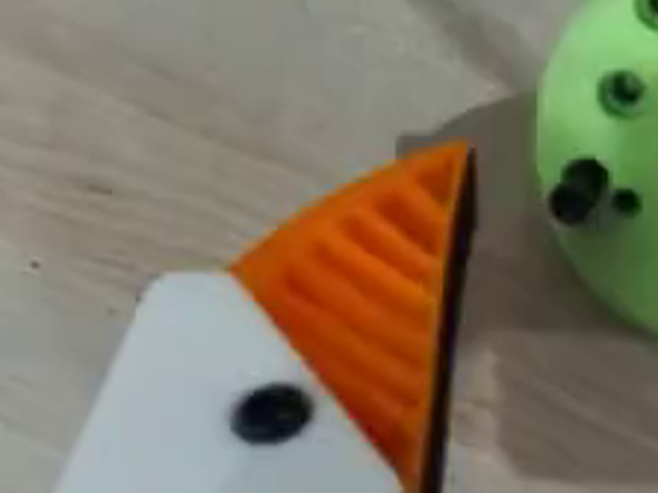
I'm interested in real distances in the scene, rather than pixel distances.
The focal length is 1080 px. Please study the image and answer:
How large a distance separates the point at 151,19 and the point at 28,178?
1.97 inches

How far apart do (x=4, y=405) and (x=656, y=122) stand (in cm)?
17.8

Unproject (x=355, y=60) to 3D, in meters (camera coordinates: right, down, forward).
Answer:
(0.006, -0.041, 0.239)

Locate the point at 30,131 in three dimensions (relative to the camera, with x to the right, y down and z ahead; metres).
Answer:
(-0.067, -0.028, 0.270)

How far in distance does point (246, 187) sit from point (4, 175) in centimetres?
6.0

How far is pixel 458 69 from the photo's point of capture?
0.231 metres

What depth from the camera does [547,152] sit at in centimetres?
20.9

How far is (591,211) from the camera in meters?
0.210

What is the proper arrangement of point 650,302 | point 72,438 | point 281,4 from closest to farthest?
point 650,302 → point 281,4 → point 72,438

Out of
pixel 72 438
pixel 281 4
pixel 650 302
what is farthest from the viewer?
pixel 72 438

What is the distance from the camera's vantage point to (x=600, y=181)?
21.1cm

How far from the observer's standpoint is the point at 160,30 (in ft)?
0.829

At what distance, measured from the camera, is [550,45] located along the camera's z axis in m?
0.223

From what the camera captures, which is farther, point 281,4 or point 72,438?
point 72,438

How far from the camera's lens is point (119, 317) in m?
0.276

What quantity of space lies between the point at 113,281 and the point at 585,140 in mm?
123

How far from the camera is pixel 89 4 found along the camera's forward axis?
25.7 centimetres

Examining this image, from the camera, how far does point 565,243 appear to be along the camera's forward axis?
0.701ft

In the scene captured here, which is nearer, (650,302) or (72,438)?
(650,302)

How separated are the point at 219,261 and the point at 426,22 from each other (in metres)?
0.075

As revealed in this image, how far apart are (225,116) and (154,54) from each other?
0.069 feet

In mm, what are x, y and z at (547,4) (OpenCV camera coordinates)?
(45, -51, 221)
